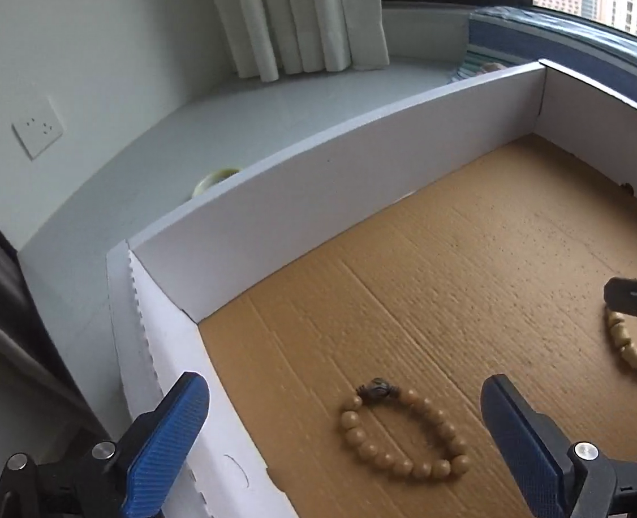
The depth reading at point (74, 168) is 22.2 inches.
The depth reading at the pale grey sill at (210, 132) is 21.8 inches.
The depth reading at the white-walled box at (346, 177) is 10.3 inches.
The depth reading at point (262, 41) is 23.6 inches.
